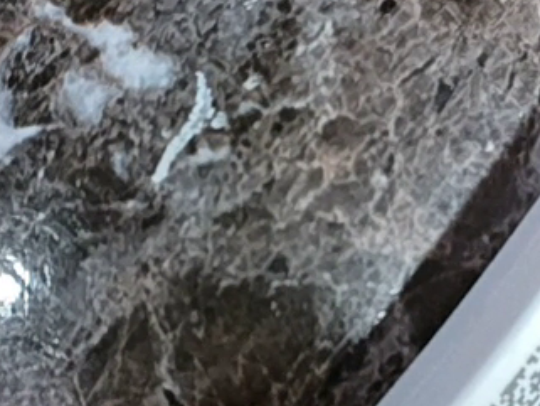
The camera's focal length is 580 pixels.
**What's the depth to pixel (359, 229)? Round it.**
9 centimetres

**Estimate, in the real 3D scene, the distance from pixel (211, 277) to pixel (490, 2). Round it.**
7 centimetres

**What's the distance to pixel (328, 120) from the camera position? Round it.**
9 centimetres

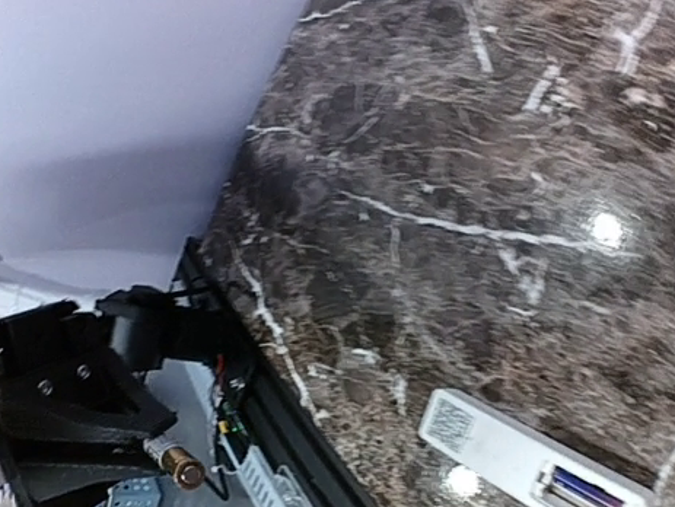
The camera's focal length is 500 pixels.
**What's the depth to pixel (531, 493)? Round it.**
23 centimetres

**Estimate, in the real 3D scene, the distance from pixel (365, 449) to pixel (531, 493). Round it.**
16 centimetres

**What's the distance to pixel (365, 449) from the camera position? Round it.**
36 centimetres

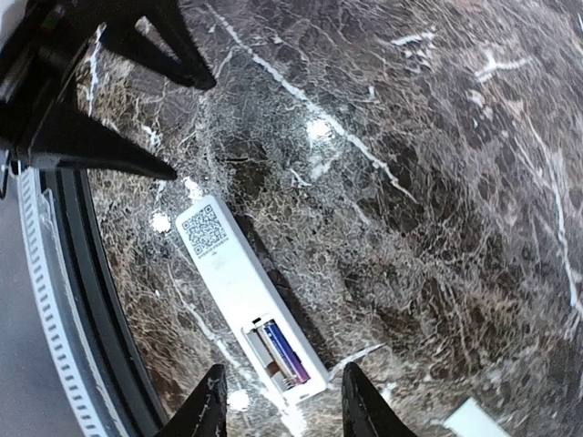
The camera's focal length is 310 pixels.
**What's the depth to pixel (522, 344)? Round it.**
16 centimetres

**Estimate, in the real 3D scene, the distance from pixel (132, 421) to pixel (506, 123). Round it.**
40 centimetres

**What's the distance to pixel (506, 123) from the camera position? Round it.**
18 centimetres

